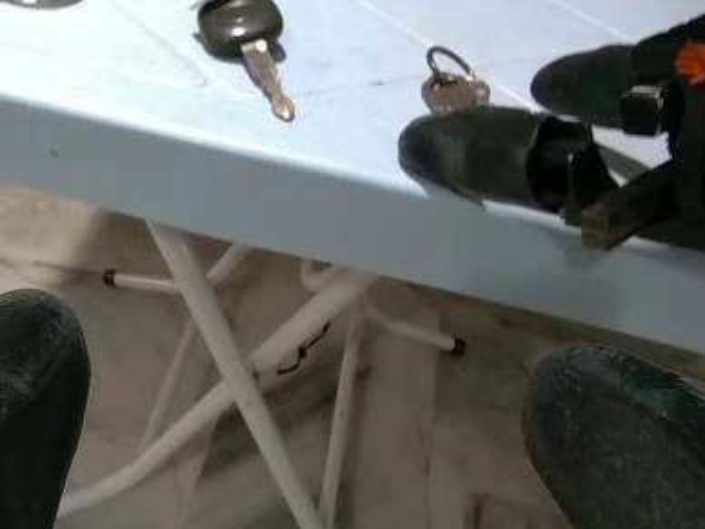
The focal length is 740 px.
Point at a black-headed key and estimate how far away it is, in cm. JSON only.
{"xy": [238, 22], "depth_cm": 29.5}
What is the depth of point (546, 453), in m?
0.100
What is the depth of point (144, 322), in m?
1.106
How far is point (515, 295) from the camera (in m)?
0.267
